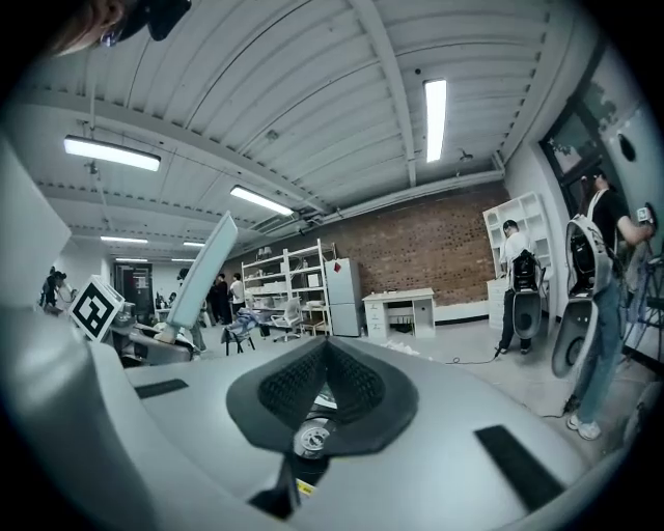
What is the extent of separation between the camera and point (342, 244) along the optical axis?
3.637 metres

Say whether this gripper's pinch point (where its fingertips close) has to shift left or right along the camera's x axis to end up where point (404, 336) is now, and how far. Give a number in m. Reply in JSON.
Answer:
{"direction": "right", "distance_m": 1.330}

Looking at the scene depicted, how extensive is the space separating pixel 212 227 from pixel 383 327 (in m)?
4.795

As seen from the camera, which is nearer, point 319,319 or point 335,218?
point 319,319

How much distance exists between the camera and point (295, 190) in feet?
8.642

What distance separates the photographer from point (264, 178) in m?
2.060

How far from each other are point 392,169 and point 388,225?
1118 mm

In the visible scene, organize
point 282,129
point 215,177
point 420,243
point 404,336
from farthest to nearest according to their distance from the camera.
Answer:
point 420,243 → point 404,336 → point 215,177 → point 282,129

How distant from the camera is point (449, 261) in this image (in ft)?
8.292

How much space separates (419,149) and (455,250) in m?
1.895

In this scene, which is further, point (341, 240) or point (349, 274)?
point (341, 240)

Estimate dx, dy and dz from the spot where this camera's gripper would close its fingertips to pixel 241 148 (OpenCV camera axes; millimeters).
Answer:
(-1119, -1506, 1508)

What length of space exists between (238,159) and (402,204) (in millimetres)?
3021

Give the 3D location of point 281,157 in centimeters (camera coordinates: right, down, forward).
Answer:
(-66.1, -147.1, 193.0)

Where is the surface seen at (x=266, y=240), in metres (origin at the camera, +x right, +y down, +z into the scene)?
(-2.008, -0.684, 4.827)

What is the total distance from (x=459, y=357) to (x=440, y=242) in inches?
79.87

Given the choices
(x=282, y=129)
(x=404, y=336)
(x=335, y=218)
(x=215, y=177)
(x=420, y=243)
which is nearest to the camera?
(x=282, y=129)

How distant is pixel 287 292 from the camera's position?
3584 mm

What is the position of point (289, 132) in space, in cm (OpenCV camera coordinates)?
(-46.3, -155.0, 154.3)

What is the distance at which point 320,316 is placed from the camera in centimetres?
327.8

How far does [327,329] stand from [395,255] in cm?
204.8

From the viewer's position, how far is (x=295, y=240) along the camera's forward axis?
14.269 ft

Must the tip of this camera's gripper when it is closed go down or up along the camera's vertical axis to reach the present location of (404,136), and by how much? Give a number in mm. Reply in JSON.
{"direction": "up", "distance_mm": 1594}

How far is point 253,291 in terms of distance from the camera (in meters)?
4.248

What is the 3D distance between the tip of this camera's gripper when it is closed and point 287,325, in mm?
3223

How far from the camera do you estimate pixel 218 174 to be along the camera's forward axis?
1956mm

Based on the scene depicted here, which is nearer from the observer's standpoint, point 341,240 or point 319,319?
point 319,319
